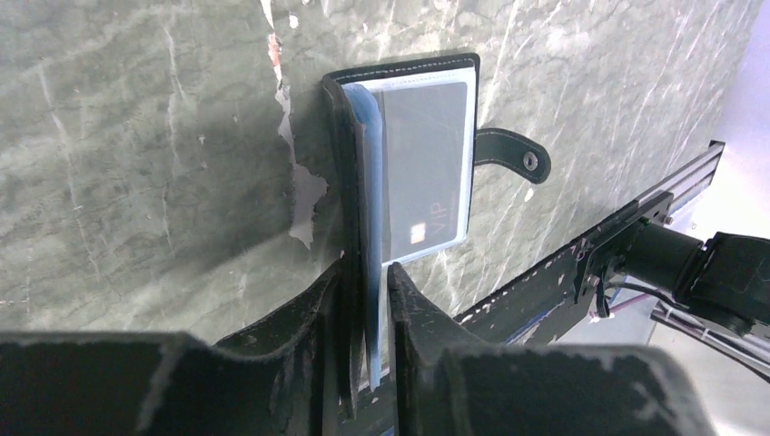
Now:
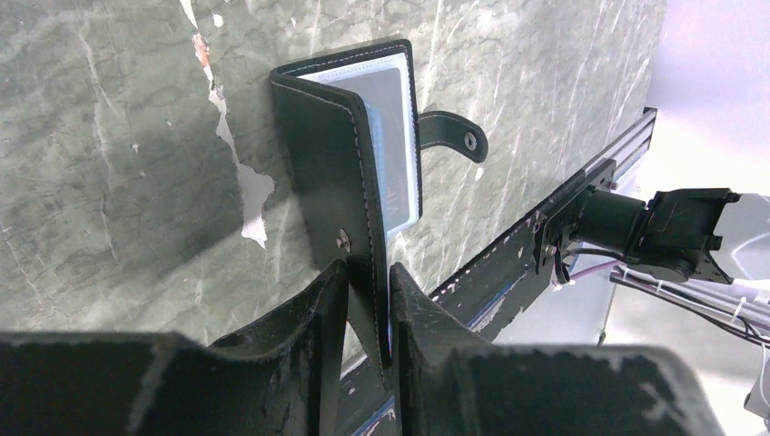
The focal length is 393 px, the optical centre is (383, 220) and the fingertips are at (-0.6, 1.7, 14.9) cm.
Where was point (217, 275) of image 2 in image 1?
[261, 271]
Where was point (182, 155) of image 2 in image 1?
[243, 151]
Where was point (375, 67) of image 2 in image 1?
[442, 79]
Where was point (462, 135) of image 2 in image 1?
[521, 155]
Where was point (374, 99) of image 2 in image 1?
[436, 111]
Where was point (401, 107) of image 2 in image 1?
[463, 122]
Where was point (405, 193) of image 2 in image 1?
[455, 210]
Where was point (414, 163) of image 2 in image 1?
[469, 179]
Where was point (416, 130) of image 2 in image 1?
[474, 146]
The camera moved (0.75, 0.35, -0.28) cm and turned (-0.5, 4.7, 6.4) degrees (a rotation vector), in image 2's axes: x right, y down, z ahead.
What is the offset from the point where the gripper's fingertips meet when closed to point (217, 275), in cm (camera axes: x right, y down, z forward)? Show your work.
Match in image 1: (261, 271)
Lens distortion: small, but there's too little parallax to triangulate reliably
Depth by eye: about 16.6 cm
Right of the camera = (x - centre x) * depth / focal length = (217 - 383) * 16.6 / 393 = -7.0 cm
Down from the camera = (y - centre y) * depth / focal length = (275 - 220) * 16.6 / 393 = 2.3 cm
Offset = (right, down, depth) - fingertips = (-7.0, 2.3, 16.6) - (-0.6, 1.7, 14.9) = (-6.4, 0.6, 1.7) cm
Between the fingers? no
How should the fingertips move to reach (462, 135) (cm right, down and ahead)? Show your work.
Match in image 1: (521, 155)
Lens distortion: small
With the camera's turn undone = (521, 155) rotated by (0.5, -4.7, -6.4) degrees = (478, 140)
Parallax in x = 478 - 462 = 16 px
Pixels from centre = 478 - 383 = 95 px
Depth = (focal length * move right - pixels from centre * move ahead) / parallax = (393 * 0.75 - 95 * (-0.28)) / 16 = (294.75 - (-26.6)) / 16 = 321.35 / 16 = 20.1 cm
Right of the camera = (x - centre x) * depth / focal length = (462 - 383) * 20.1 / 393 = 4.0 cm
Down from the camera = (y - centre y) * depth / focal length = (135 - 220) * 20.1 / 393 = -4.3 cm
Offset = (right, down, depth) - fingertips = (4.0, -4.3, 20.1) - (-0.6, 1.7, 14.9) = (4.6, -6.0, 5.2) cm
Between the fingers? no
